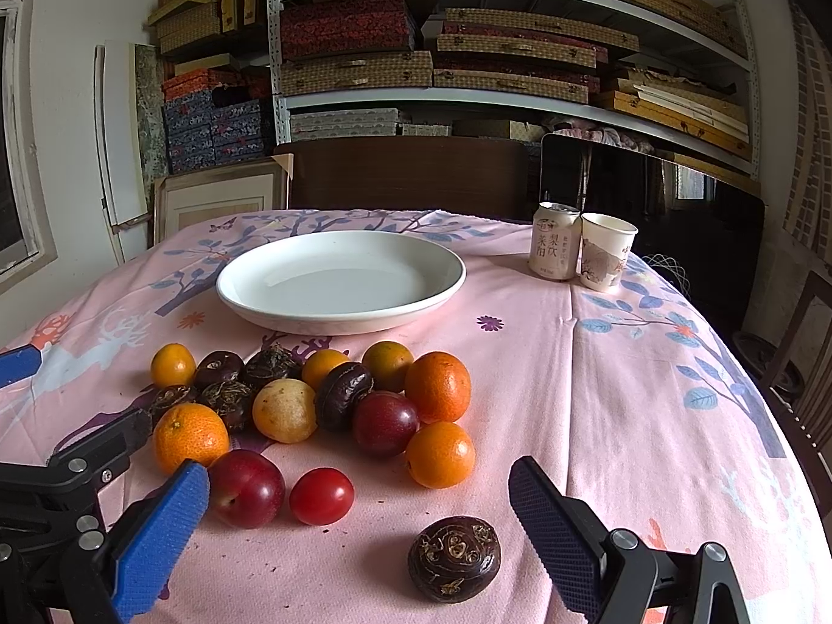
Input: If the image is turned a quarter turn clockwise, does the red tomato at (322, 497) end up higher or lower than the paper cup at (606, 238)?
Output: higher
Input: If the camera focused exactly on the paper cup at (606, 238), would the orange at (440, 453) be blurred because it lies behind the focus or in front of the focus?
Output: in front of the focus
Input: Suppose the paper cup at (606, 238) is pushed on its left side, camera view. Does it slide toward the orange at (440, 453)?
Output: no
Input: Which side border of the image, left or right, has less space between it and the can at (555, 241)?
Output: right
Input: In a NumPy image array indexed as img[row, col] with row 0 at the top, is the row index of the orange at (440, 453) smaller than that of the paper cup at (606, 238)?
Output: no
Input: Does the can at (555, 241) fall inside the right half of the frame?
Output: yes
